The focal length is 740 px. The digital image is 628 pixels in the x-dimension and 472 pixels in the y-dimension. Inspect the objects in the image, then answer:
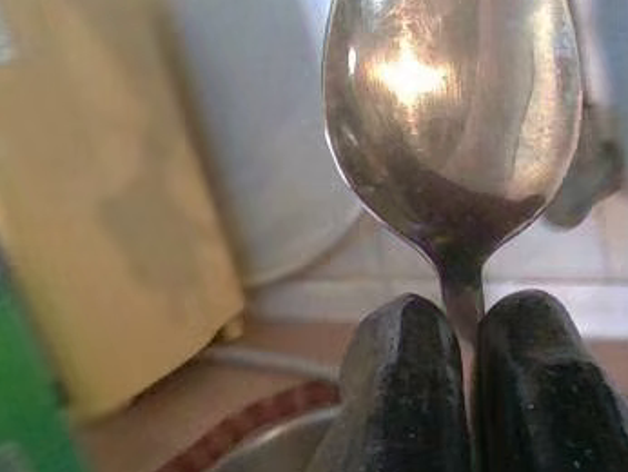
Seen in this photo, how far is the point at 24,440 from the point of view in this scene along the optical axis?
0.382m

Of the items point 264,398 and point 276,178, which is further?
point 276,178

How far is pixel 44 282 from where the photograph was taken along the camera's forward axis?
43.2cm

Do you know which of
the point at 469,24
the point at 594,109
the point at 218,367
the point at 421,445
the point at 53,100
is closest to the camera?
the point at 421,445

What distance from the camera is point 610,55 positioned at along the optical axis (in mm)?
364

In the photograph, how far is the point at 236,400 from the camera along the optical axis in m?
0.472

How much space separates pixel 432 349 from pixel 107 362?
409 millimetres

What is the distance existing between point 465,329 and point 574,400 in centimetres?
4.1

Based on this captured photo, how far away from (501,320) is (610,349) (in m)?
0.349

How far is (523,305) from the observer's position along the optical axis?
100 millimetres

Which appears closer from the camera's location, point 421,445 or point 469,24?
point 421,445

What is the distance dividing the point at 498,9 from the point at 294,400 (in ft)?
1.236

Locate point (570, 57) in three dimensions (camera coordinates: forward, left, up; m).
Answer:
(0.116, -0.042, 0.029)

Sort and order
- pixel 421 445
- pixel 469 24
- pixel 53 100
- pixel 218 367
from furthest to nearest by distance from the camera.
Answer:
pixel 218 367, pixel 53 100, pixel 469 24, pixel 421 445

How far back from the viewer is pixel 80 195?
456mm

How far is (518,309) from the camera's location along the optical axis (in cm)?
9.9

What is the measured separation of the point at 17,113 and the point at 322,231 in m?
0.203

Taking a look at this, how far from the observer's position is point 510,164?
11.3cm

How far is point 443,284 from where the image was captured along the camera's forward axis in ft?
0.378

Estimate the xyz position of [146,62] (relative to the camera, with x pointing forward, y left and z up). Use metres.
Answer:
(0.504, 0.107, 0.112)

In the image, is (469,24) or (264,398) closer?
(469,24)

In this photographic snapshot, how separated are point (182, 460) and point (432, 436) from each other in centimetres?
38.8

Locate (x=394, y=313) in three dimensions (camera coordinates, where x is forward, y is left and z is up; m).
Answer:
(0.095, -0.011, -0.010)
